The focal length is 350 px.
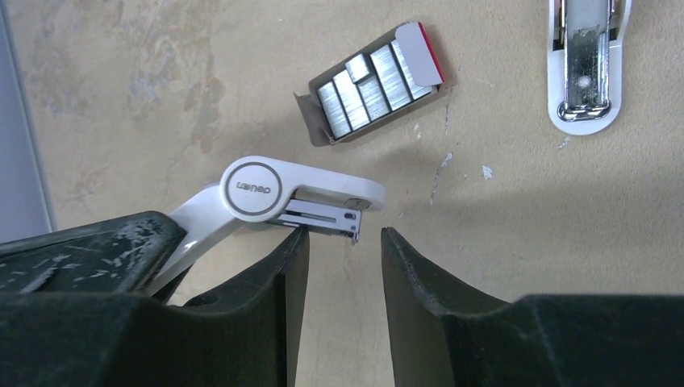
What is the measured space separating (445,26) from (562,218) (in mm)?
114

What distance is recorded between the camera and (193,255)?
129 millimetres

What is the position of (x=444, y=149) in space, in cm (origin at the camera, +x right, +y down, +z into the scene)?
(5.2, -2.7, 19.1)

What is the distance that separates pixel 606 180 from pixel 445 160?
0.074 meters

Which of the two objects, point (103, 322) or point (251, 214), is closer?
point (103, 322)

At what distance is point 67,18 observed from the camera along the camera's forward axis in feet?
1.136

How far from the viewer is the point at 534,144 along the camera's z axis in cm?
17.0

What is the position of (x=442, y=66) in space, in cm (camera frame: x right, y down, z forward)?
(5.0, -7.1, 18.6)

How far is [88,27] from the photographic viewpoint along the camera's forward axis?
13.04 inches

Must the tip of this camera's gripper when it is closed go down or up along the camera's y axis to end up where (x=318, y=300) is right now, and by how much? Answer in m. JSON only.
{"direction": "down", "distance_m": 0.055}

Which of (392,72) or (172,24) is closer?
(392,72)

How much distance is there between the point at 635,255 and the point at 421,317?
0.146 m

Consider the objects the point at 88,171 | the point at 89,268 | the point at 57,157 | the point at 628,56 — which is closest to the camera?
the point at 89,268

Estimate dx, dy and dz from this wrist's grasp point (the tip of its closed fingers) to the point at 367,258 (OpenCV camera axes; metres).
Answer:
(0.013, 0.022, 0.072)

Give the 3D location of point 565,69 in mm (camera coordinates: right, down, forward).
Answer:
(95, -57, 152)

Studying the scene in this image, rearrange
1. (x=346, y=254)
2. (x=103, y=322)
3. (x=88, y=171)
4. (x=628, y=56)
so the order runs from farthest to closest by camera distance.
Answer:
(x=88, y=171), (x=346, y=254), (x=628, y=56), (x=103, y=322)

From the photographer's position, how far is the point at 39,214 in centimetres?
46.6

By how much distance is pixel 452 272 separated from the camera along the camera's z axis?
7.76 inches

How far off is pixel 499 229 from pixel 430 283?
4.43 inches

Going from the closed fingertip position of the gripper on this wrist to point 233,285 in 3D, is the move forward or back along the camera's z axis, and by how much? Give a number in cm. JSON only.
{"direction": "back", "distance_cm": 6.4}

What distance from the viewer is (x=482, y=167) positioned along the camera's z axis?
0.600 feet

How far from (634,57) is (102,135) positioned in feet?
1.356

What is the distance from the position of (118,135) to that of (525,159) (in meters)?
0.346

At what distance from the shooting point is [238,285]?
8.6cm

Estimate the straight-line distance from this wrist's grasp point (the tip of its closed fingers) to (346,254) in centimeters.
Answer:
8.1

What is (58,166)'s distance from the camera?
1.286 ft

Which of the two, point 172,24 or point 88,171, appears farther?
point 88,171
